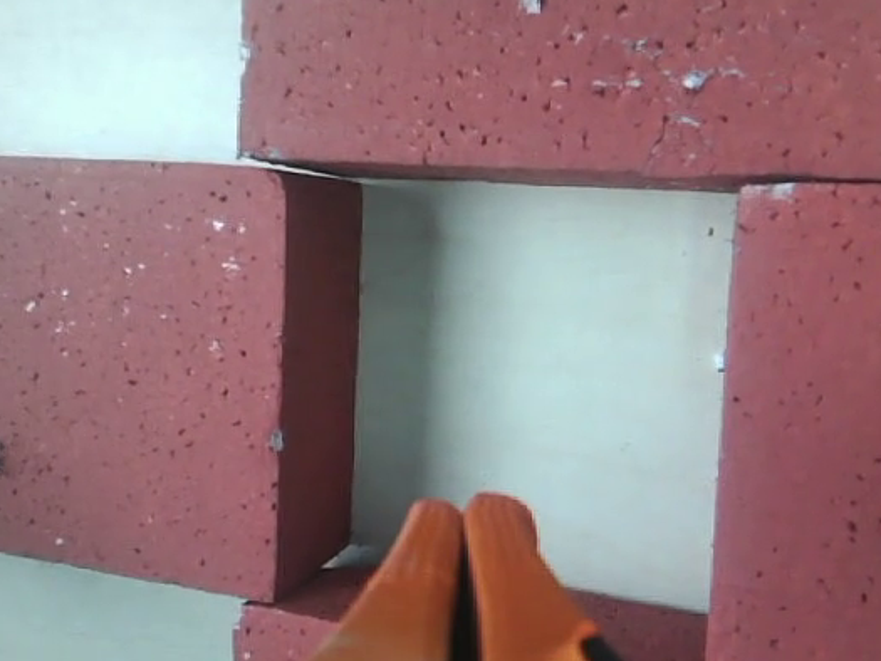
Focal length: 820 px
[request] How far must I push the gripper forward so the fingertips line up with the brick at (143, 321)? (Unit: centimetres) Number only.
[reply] 12.0
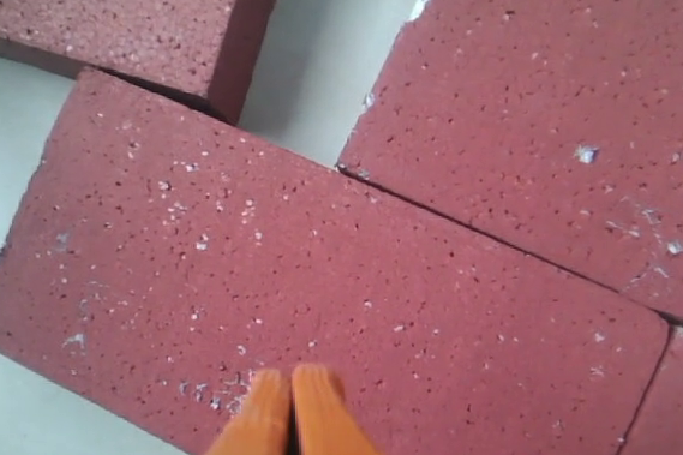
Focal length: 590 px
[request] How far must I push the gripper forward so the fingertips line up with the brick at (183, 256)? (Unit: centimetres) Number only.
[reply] 11.2
